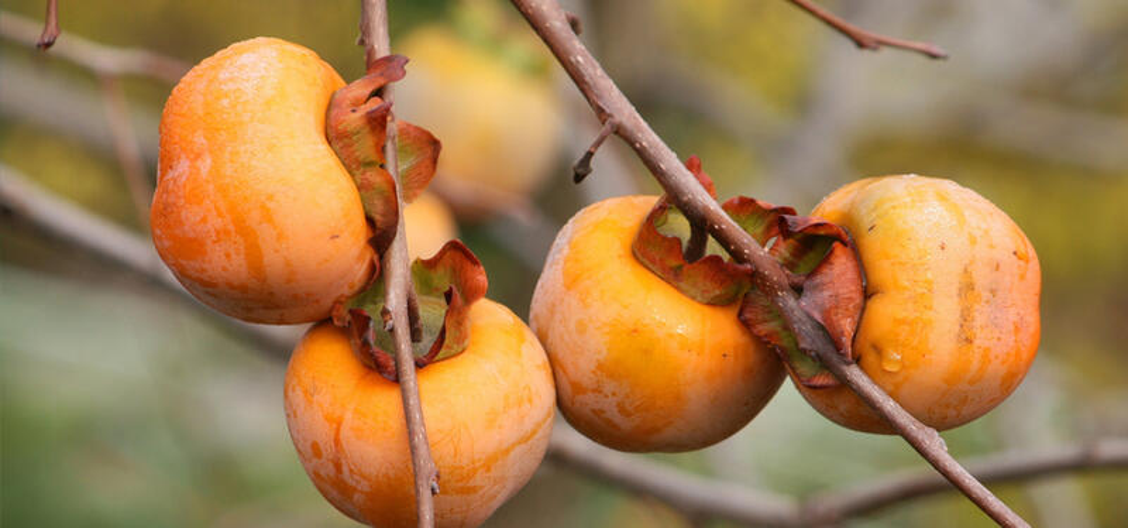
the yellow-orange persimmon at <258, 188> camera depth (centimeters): 40.4
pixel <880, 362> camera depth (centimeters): 42.5
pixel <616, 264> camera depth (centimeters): 45.5
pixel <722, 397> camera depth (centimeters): 45.1
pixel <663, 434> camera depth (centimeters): 45.8
